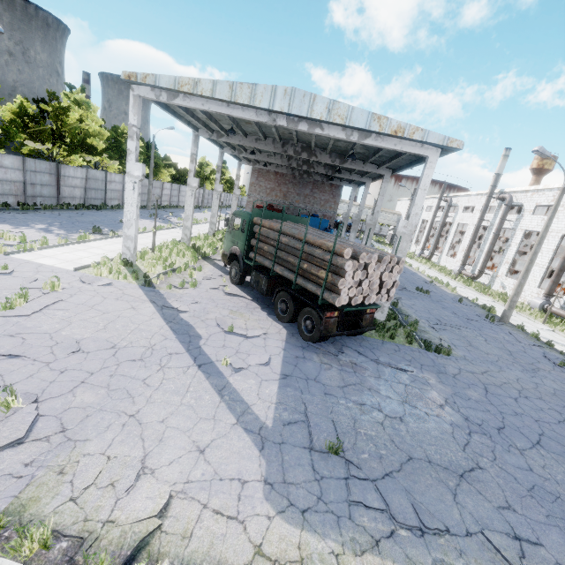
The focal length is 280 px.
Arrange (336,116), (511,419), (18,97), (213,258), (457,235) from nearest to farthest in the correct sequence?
1. (511,419)
2. (336,116)
3. (213,258)
4. (18,97)
5. (457,235)

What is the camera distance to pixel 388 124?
11.4 meters

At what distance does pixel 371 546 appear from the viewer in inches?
165

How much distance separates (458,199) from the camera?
144ft

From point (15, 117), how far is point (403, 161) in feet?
98.7

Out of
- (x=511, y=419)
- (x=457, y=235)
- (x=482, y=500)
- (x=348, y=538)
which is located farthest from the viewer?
(x=457, y=235)

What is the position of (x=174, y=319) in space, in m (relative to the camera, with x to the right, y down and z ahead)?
(-3.70, 1.25, 9.66)

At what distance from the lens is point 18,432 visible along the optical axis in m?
4.66

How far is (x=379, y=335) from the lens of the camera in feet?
38.6

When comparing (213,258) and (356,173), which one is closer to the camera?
(213,258)

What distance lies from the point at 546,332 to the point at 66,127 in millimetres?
39455

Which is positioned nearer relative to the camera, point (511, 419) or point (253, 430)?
point (253, 430)

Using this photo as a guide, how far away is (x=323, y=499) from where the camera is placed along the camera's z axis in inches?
185

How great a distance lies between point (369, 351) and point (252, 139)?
51.1 ft

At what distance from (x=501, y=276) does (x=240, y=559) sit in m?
37.4

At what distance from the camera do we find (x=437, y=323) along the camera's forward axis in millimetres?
15258

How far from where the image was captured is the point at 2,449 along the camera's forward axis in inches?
173

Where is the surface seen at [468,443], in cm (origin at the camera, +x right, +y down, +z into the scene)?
(443, 384, 673)

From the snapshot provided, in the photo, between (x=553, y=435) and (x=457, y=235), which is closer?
(x=553, y=435)

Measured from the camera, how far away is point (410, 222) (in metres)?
12.7

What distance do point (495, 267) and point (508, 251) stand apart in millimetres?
6515

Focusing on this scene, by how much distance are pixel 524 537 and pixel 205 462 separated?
559 centimetres

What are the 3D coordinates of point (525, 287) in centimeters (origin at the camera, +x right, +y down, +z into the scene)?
(2397, 48, 2784)
